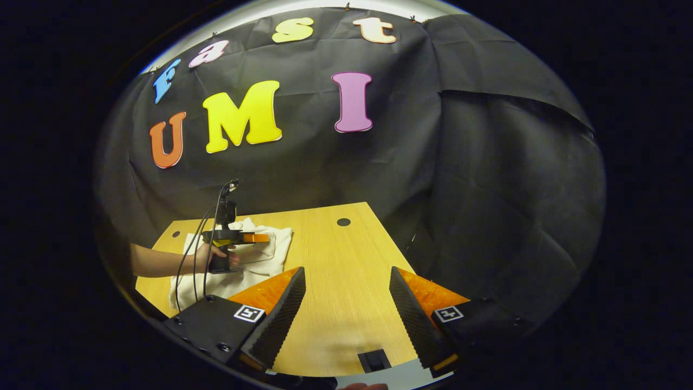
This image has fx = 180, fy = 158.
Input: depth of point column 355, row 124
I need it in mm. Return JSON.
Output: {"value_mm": 666}
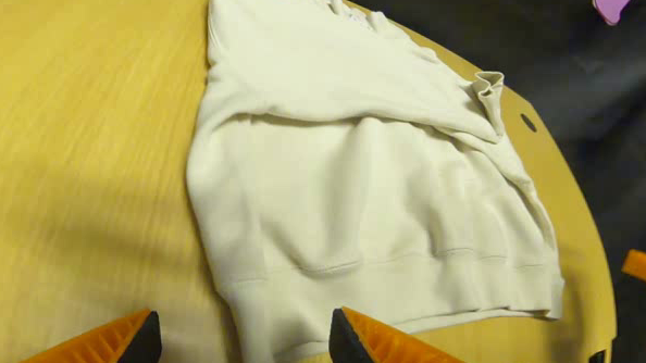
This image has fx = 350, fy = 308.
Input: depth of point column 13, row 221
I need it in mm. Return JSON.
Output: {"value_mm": 122}
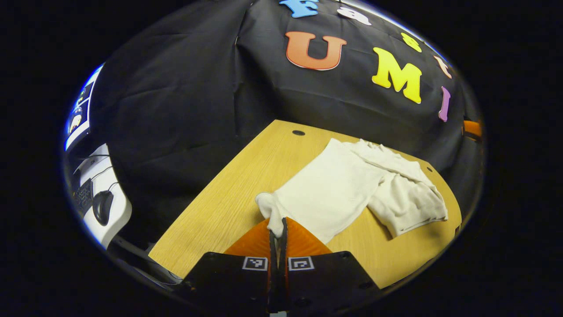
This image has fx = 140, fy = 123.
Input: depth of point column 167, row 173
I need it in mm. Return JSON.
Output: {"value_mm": 518}
